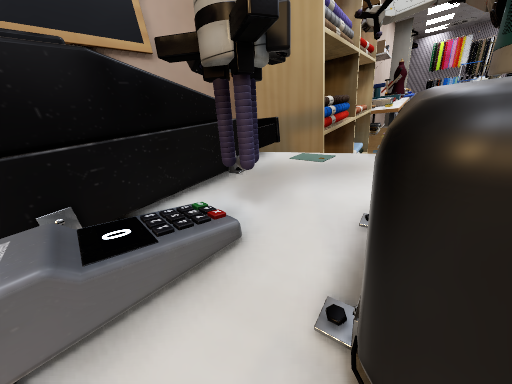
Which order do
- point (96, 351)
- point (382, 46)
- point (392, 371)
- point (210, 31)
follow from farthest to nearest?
1. point (382, 46)
2. point (210, 31)
3. point (96, 351)
4. point (392, 371)

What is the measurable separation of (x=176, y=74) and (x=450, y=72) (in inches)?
401.86

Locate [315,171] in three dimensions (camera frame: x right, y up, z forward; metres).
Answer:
(0.103, 0.036, 0.344)

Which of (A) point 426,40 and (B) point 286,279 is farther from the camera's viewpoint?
(A) point 426,40

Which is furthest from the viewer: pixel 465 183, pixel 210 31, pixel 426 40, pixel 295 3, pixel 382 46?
pixel 426 40

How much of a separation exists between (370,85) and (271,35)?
2.075 m

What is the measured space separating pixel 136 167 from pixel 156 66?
625mm

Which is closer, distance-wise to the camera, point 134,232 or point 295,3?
point 134,232

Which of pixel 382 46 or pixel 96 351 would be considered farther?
pixel 382 46

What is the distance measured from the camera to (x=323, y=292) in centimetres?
12.5

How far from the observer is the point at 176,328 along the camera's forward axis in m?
0.116

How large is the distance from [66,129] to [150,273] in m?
0.200

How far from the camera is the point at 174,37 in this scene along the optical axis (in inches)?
7.59

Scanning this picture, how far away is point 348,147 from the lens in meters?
1.486

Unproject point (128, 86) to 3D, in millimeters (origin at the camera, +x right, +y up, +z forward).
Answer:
(-164, 136, 256)

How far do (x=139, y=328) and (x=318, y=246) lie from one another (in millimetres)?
135

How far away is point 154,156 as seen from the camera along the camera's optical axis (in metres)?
0.282

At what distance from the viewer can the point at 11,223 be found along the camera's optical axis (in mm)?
185

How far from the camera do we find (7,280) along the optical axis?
92 millimetres

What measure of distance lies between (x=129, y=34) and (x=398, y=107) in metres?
2.204

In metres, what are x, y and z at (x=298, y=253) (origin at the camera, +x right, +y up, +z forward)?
(0.034, -0.050, 0.161)

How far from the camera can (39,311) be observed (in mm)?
99

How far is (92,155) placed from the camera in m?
0.227
